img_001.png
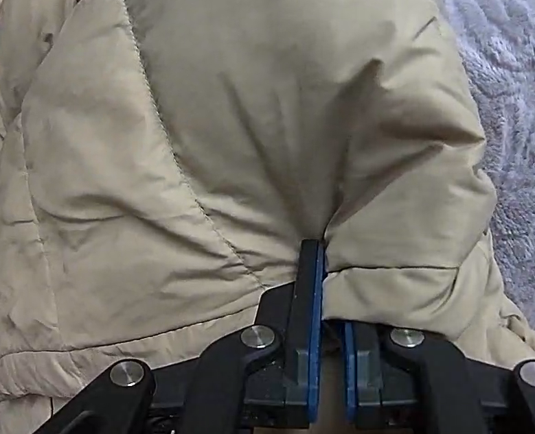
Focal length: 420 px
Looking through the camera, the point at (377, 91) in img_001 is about 9 cm away.
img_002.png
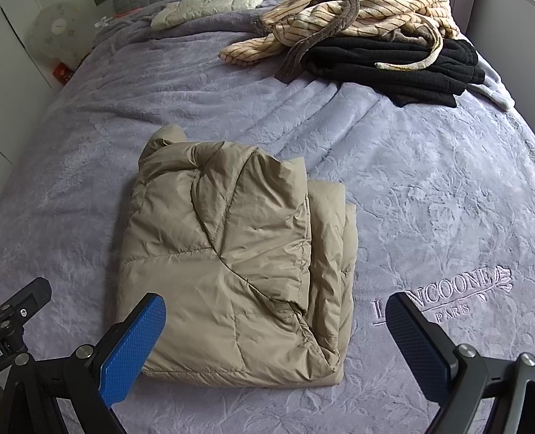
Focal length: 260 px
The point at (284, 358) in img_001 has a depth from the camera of 8 cm.
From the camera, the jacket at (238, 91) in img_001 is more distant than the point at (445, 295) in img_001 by 4 cm.
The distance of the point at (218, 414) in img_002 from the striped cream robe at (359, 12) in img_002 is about 77 cm.
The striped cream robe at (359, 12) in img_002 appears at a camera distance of 43 cm.
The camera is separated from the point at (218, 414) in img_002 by 26 cm.
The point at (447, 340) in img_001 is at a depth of 8 cm.
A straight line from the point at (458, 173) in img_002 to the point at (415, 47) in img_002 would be 32 cm long.
